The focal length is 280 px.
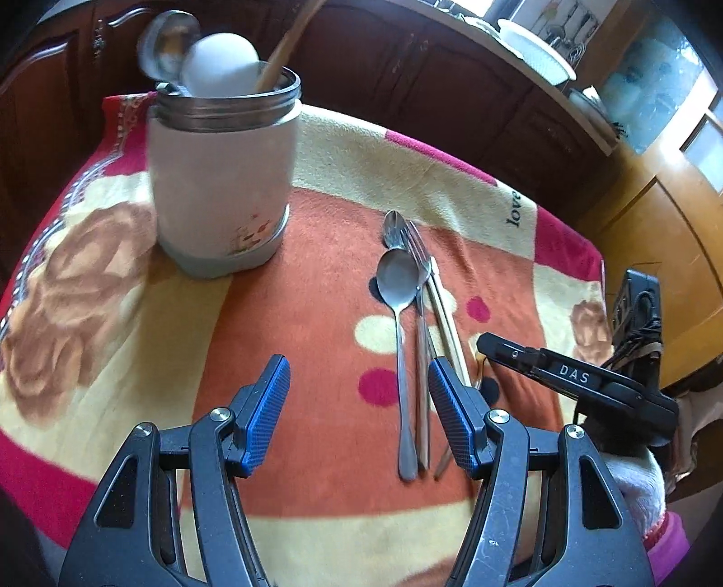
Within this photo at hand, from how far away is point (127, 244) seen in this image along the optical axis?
0.17m

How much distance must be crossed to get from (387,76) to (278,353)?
0.90 m

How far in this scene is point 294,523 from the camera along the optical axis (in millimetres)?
121

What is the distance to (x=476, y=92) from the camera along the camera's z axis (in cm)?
68.0

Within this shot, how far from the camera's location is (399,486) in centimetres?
15.3

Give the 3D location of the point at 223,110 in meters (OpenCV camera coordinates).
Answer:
(-0.059, -0.081, 0.092)

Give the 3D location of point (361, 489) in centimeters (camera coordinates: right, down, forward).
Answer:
(0.3, 12.3, 14.6)

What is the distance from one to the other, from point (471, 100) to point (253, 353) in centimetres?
98.4

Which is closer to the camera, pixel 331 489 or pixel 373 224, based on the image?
pixel 331 489

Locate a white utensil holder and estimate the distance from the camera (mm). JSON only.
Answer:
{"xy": [222, 181], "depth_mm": 121}

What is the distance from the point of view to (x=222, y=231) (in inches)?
5.82

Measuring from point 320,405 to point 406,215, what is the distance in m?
0.20

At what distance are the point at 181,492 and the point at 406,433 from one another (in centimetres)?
15.3

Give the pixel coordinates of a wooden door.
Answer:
(669,190)

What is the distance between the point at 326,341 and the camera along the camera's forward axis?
190 millimetres

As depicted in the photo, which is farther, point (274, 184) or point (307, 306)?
point (307, 306)

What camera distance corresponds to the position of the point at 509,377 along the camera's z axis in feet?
0.76

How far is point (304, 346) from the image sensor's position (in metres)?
0.18

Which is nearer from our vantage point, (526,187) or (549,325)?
(549,325)
